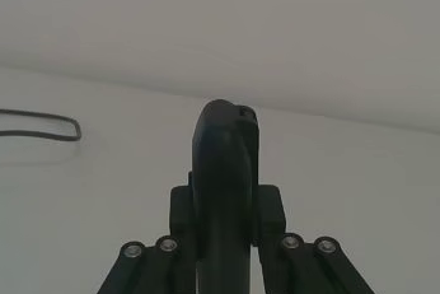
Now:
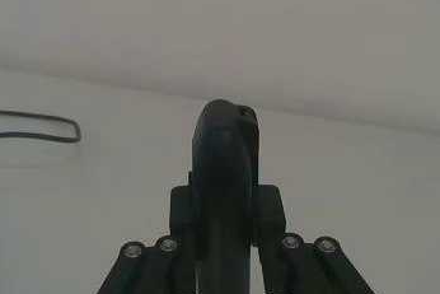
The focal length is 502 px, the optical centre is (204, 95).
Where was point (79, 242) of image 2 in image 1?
[79, 241]
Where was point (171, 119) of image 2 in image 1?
[171, 117]
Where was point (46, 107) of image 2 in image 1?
[46, 106]
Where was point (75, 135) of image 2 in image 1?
[76, 134]
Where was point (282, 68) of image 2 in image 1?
[283, 66]
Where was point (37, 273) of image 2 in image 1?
[37, 271]
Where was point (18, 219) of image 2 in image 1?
[18, 218]
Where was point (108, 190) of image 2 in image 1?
[108, 188]
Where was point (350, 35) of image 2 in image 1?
[351, 33]
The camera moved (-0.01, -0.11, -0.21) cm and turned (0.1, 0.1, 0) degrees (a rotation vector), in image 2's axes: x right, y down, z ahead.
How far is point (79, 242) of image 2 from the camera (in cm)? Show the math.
In image 1: (79, 241)
Lens distortion: small
With the camera's turn undone = (79, 241) rotated by (-0.1, -0.1, 0) degrees = (78, 242)
Parallax in x = 78 - 79 = -1 px, too small to triangulate
Estimated depth ≈ 40.2 cm
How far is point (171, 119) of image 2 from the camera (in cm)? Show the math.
In image 1: (171, 117)
Lens distortion: small
With the camera's turn undone = (171, 117) rotated by (-0.1, -0.1, 0) degrees = (170, 118)
Parallax in x = 170 - 171 = -1 px, too small to triangulate
Estimated depth ≈ 60.2 cm
